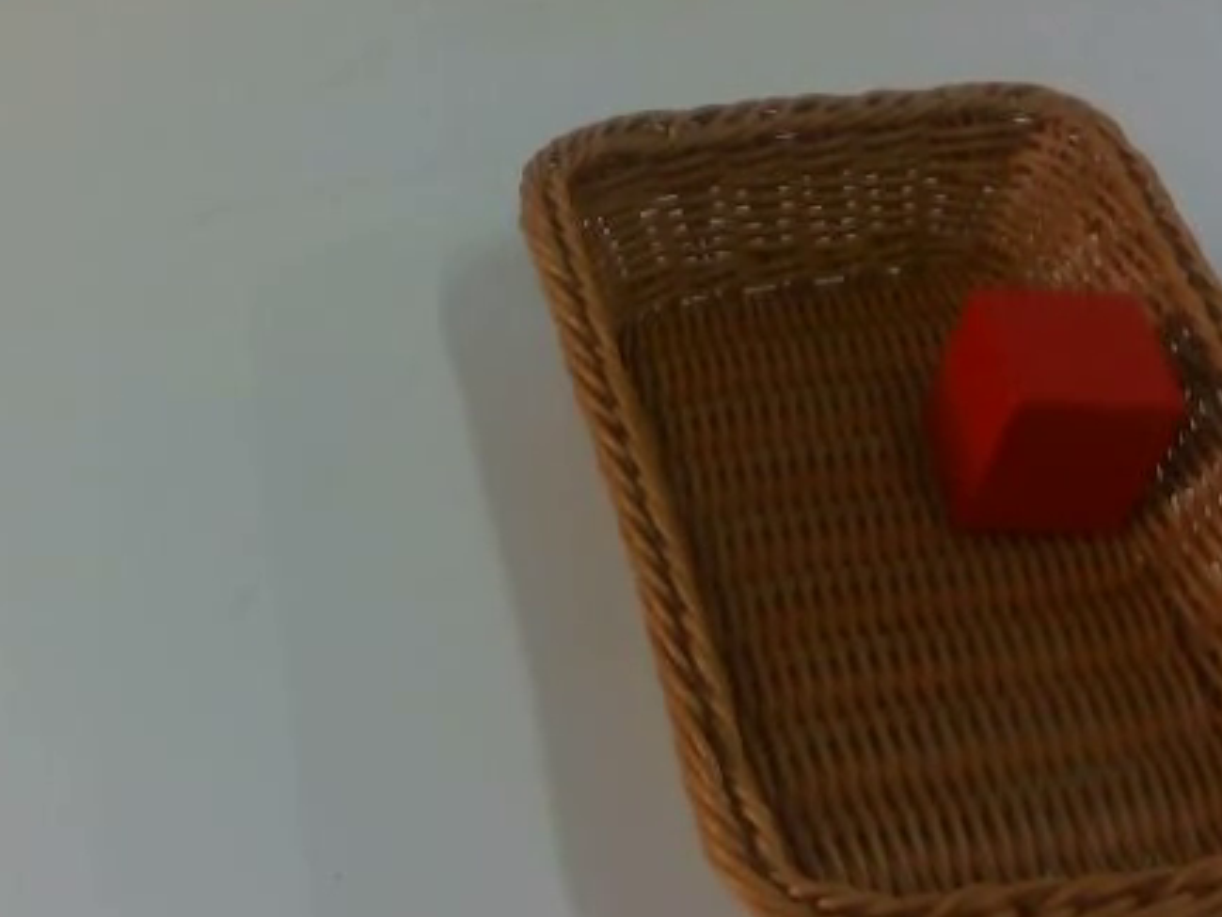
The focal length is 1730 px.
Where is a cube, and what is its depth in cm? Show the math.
Position in the image: (1048, 413)
Edges: (932, 411), (1186, 411)
Apparent size = 1186 − 932 = 254 px
Actual size ≈ 7.2 cm
Depth = focal length × actual size ÷ apparent size = 1730 × 7.2 ÷ 254 = 49.0 cm
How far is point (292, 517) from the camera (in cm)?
53.9
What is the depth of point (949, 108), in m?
0.561
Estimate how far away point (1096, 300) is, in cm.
49.8
